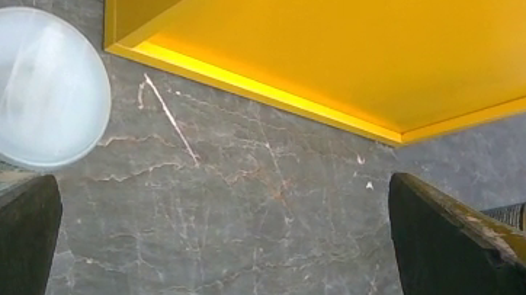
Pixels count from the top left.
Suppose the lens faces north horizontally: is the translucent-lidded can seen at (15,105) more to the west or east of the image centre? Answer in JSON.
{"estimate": "west"}
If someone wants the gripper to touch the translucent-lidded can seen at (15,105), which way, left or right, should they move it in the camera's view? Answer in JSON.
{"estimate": "left"}
